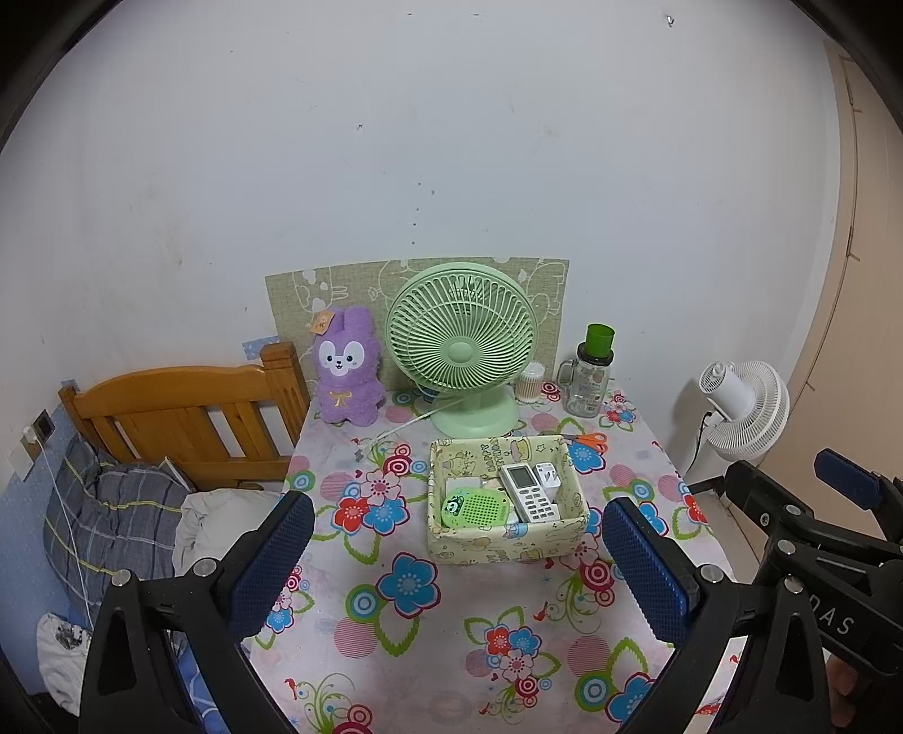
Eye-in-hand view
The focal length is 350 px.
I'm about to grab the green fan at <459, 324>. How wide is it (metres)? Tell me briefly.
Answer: Best guess: 0.213 m.
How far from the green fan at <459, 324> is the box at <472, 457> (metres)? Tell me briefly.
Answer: They're about 0.196 m apart.
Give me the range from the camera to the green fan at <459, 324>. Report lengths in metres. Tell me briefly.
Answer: Somewhere near 0.446 m.
